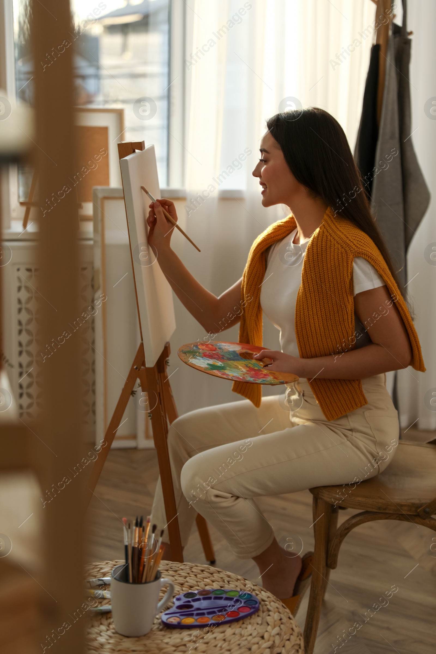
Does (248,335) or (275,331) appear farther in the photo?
(275,331)

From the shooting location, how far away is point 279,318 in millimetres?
1402

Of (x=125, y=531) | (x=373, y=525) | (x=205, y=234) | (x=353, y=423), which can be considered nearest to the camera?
(x=125, y=531)

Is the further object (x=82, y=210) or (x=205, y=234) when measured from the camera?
(x=205, y=234)

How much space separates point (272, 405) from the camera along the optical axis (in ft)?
4.68

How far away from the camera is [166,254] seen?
4.52ft

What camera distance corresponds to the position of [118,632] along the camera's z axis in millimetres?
833

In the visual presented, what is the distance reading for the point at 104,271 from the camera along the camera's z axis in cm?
231

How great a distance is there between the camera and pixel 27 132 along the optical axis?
0.72 feet

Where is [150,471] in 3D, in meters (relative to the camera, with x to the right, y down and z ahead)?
(-0.26, 0.57, 2.26)

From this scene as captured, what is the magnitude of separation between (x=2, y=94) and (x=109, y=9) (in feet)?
7.74

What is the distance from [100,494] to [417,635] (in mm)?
1092

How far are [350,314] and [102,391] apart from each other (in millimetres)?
1252

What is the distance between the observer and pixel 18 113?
0.22 m

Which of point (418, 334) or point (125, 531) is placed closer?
point (125, 531)

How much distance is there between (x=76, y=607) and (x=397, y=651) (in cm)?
132

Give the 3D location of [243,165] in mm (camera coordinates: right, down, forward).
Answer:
(108, -690, 2461)

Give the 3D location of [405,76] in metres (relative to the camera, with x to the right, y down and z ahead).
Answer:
(0.67, -0.89, 2.05)

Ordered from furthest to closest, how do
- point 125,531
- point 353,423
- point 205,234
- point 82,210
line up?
point 205,234 → point 353,423 → point 125,531 → point 82,210

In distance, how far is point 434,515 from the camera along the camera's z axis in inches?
53.9

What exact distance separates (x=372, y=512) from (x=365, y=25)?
2061 millimetres

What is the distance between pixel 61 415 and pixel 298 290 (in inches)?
45.5

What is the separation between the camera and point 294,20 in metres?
2.33
